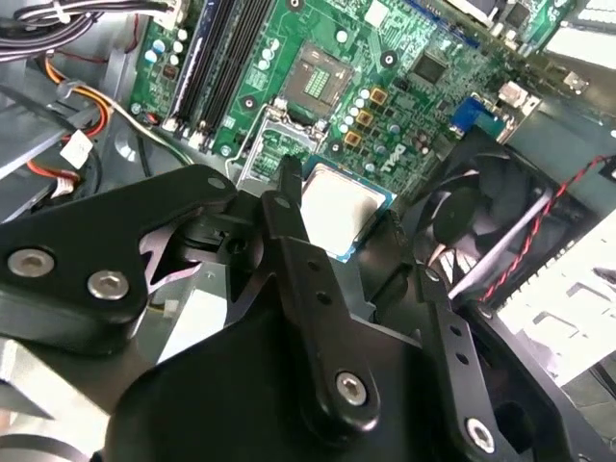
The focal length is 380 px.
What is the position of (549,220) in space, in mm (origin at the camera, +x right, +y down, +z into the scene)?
(115, -4, 179)

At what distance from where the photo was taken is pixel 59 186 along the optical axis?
0.255 metres

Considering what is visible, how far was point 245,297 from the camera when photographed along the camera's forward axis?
9.8 cm

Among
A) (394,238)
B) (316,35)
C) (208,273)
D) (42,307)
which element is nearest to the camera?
(42,307)

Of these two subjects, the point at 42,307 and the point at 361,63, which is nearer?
the point at 42,307

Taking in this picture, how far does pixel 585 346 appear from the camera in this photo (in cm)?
46.8

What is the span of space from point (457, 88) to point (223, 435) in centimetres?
29.0

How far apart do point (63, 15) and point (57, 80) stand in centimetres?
6.0

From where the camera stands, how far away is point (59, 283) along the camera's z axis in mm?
61

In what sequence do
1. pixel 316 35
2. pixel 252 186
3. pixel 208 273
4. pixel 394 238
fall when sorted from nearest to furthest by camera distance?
pixel 394 238
pixel 208 273
pixel 316 35
pixel 252 186

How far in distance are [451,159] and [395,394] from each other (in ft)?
0.694

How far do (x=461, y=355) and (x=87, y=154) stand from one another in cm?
23.8

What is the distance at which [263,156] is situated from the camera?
310 millimetres

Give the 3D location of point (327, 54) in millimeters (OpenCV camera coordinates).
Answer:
(14, -122, 266)

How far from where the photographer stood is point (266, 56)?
0.267 metres

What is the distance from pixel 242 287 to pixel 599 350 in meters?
0.547

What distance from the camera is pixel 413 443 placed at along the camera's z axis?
0.222ft

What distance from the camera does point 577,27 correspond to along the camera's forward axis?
0.243 meters

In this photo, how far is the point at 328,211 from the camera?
0.487 ft

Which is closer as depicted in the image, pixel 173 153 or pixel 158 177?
pixel 158 177

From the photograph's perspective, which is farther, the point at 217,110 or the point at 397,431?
the point at 217,110

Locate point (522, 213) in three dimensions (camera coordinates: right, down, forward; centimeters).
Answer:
(10.1, -0.7, 17.7)

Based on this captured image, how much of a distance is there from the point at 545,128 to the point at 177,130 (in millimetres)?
246
